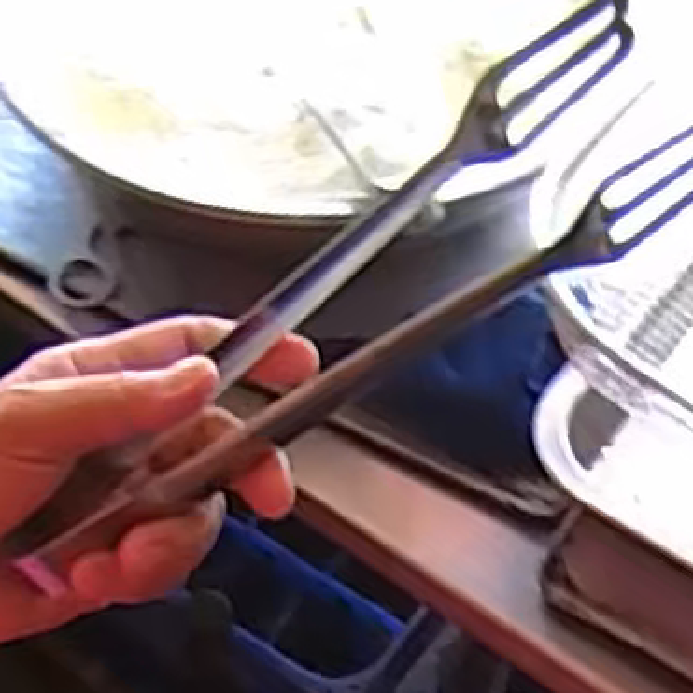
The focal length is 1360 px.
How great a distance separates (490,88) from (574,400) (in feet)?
0.63

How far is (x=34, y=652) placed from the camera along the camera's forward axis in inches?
47.05

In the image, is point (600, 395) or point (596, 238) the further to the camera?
point (600, 395)

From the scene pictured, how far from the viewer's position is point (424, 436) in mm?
590

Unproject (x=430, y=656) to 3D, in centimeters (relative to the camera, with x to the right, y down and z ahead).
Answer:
(4.9, 18.3, 80.0)

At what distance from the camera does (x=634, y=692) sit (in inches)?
21.61

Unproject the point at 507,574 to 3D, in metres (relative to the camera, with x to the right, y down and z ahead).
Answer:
(0.069, 0.098, 0.582)

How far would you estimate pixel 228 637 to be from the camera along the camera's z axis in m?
0.81

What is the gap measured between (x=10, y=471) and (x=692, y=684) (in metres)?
0.31

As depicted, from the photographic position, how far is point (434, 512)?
591 millimetres

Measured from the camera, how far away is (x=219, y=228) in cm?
65.7

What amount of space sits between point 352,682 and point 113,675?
1.488ft

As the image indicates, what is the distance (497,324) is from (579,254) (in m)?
0.19

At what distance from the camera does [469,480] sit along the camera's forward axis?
59.4 centimetres

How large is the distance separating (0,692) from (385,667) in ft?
1.67

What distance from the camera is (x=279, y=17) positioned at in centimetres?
68.7

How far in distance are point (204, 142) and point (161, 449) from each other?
275 millimetres

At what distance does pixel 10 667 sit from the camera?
1188 millimetres

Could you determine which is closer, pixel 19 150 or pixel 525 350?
pixel 525 350

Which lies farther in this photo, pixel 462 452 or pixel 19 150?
pixel 19 150

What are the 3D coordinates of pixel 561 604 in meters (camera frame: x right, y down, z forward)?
(0.087, 0.105, 0.554)

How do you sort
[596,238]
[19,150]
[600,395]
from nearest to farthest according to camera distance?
1. [596,238]
2. [600,395]
3. [19,150]

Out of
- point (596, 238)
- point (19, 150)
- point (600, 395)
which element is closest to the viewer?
point (596, 238)
